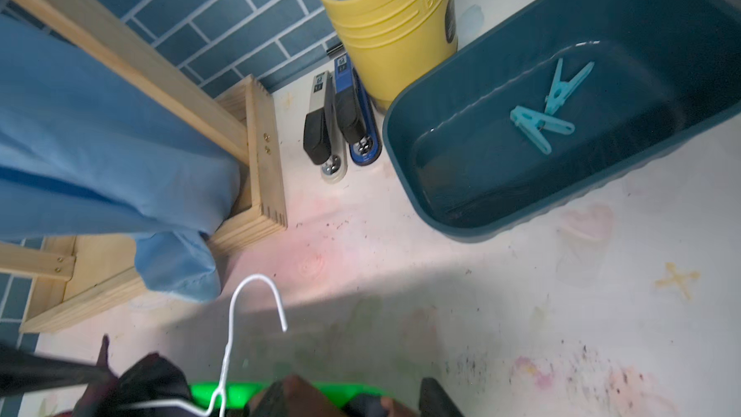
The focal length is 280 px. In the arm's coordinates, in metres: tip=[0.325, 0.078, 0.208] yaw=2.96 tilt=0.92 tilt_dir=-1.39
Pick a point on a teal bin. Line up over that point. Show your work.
Teal bin: at (483, 175)
Where the gripper would land: (437, 366)
Gap right in the picture ≈ 0.066 m
Gap up in the picture ≈ 0.172 m
Picture right, in the arm's axes = (cos(yaw), sin(yaw)) = (cos(2.96), sin(2.96)) = (-0.984, 0.181)
Picture up, in the arm's axes = (-sin(yaw), cos(yaw)) = (-0.181, -0.984)
Move = gap right × picture right + gap up × picture up = 0.066 × (-0.984, 0.181) + 0.172 × (-0.181, -0.984) = (-0.096, -0.157) m
Target = tip + move = (0.325, 0.078) + (-0.096, -0.157) = (0.229, -0.079) m
Length of the move = √((-0.096)² + (-0.157)²) = 0.184 m
Lined up to begin with (within 0.02 m)? 0.184 ≥ 0.02, so no
